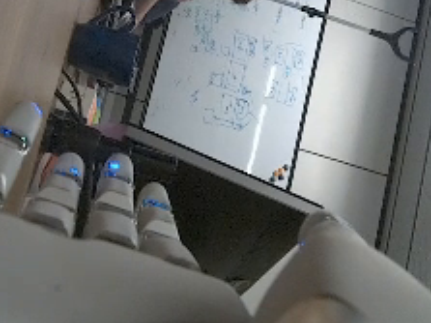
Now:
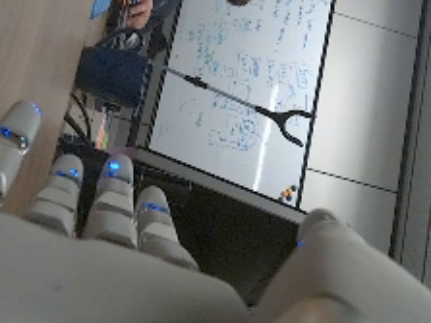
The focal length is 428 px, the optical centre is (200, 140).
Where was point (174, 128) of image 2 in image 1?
[169, 105]
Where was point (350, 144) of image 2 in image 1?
[343, 126]
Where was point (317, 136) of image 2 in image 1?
[311, 117]
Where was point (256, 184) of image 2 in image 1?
[249, 164]
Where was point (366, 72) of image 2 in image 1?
[362, 55]
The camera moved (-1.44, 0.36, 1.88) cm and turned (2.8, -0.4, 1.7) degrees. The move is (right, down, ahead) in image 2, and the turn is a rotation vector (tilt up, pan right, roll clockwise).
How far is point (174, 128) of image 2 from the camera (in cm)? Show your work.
Match in image 1: (169, 105)
Lens distortion: small
Corrected for the turn = (169, 105) rotated by (-2.8, 0.4, -1.7) degrees = (171, 127)
Shift in x = 171 − 174 = -3 px, too small to triangulate
Depth ≈ 203.2 cm
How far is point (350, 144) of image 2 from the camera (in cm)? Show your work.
Match in image 1: (343, 126)
Lens distortion: small
Corrected for the turn = (343, 126) rotated by (-2.8, 0.4, -1.7) degrees = (346, 143)
Shift in x = 346 − 350 = -4 px, too small to triangulate
Depth ≈ 240.9 cm
